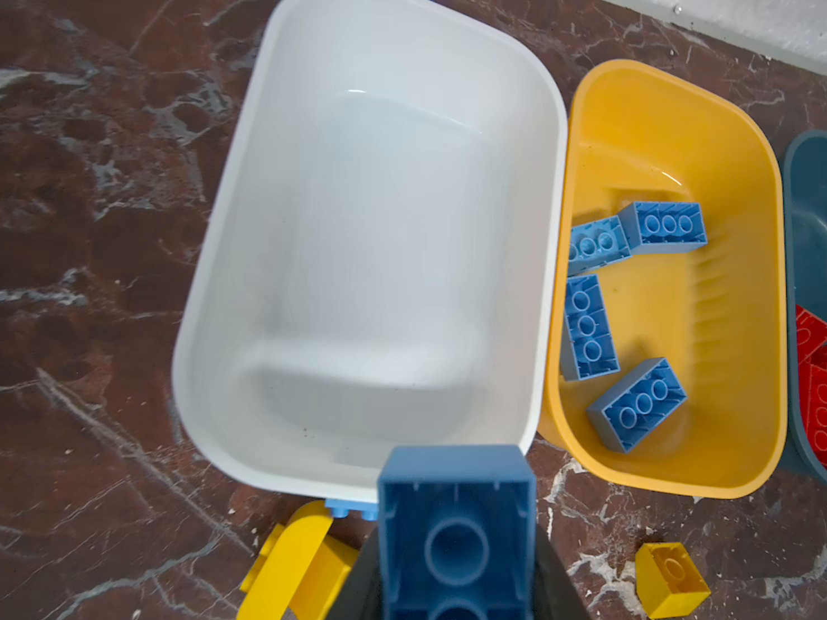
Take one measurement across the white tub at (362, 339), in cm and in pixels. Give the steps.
Actual span ≈ 16.4 cm
Edges: (207, 230), (553, 268)
Apparent span = √((553 − 207)² + (268 − 230)²) = 348 px
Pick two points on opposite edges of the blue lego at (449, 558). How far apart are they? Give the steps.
Actual span ≈ 3.0 cm
Edges: (380, 560), (533, 557)
Apparent span = √((533 − 380)² + (560 − 557)²) = 153 px
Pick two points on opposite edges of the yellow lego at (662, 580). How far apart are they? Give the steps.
Actual span ≈ 4.2 cm
Edges: (638, 596), (692, 563)
Apparent span = √((692 − 638)² + (596 − 563)²) = 63 px
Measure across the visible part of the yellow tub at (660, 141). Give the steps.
Actual span ≈ 24.5 cm
Edges: (656, 490), (697, 87)
Apparent span = √((697 − 656)² + (490 − 87)²) = 405 px
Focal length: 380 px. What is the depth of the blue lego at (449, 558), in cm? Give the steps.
Depth = focal length × actual span ÷ apparent span = 380 × 3.0 ÷ 153 = 7.5 cm
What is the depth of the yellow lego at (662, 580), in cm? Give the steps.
Depth = focal length × actual span ÷ apparent span = 380 × 4.2 ÷ 63 = 25.3 cm
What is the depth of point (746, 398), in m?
0.25
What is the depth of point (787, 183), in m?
0.26
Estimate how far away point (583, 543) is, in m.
0.26
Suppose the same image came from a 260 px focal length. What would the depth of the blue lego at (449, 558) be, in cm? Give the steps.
Depth = focal length × actual span ÷ apparent span = 260 × 3.0 ÷ 153 = 5.1 cm
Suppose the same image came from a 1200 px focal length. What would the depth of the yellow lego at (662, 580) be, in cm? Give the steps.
Depth = focal length × actual span ÷ apparent span = 1200 × 4.2 ÷ 63 = 80.0 cm
